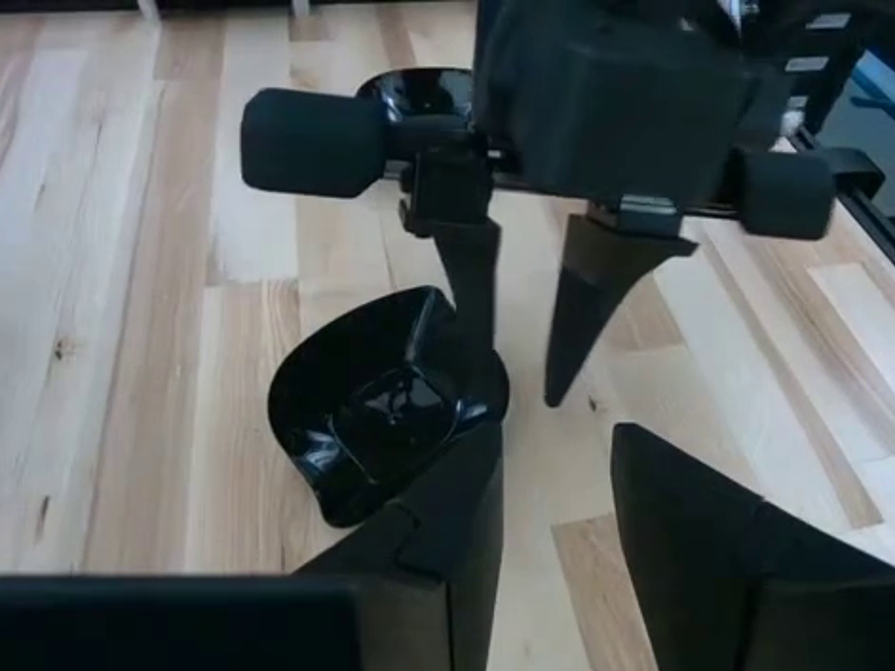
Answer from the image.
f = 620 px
how much do we shift the wrist sideways to center the fingers on the small black faceted plate seen at (380, 396)
(in meters) Left 0.060 metres.
What forward distance along the gripper's axis separates the fingertips from the small black faceted plate seen at (380, 396), in meters? Approximately 0.124 metres.
